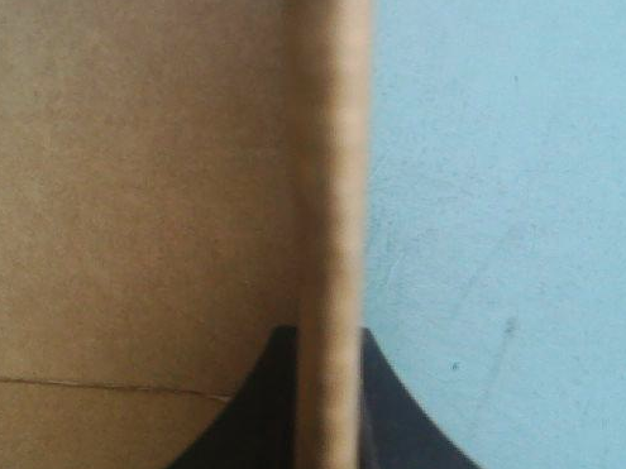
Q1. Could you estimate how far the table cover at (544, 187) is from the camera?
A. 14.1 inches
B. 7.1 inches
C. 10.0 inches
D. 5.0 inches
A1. A

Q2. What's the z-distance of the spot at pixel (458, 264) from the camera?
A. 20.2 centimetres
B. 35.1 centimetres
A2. B

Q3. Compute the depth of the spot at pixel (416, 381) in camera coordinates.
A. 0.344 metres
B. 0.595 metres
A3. A

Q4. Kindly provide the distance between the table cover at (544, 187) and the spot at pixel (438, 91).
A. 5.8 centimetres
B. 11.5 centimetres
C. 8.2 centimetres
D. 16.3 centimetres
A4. C

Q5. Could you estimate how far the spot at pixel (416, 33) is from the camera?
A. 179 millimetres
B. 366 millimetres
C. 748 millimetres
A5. B

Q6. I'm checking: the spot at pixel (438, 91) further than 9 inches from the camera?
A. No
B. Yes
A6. B

